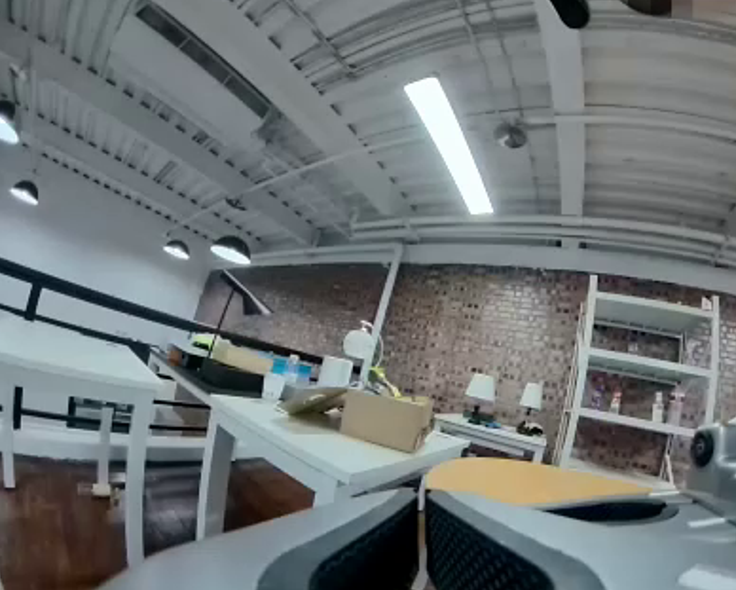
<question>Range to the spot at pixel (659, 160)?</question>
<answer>The z-distance from the camera to the spot at pixel (659, 160) is 58 in.</answer>
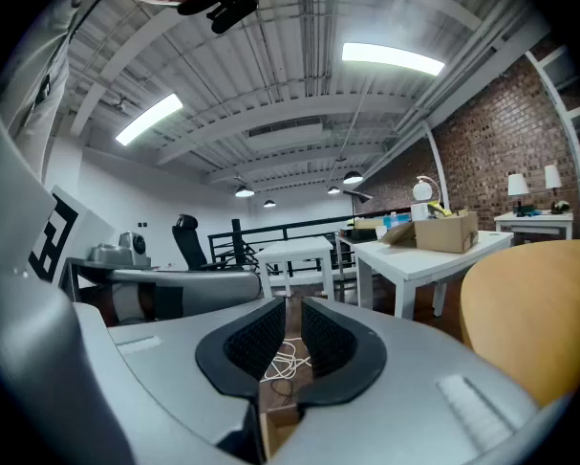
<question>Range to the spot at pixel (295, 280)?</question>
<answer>The z-distance from the camera to the spot at pixel (295, 280) is 90 in.</answer>
